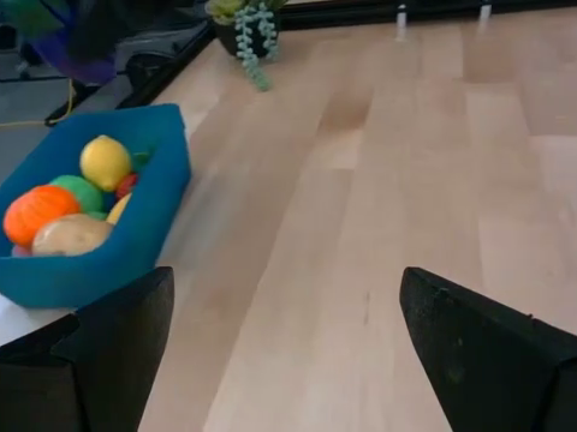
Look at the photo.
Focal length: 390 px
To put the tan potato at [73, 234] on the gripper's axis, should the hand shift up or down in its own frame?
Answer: It's down.
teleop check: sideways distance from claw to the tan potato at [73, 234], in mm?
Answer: Looks like 127 mm left.
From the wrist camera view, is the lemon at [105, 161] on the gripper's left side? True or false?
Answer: True.
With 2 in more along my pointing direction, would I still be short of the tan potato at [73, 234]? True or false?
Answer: True.
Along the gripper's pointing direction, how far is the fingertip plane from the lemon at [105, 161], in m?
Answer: Around 0.241 m forward.
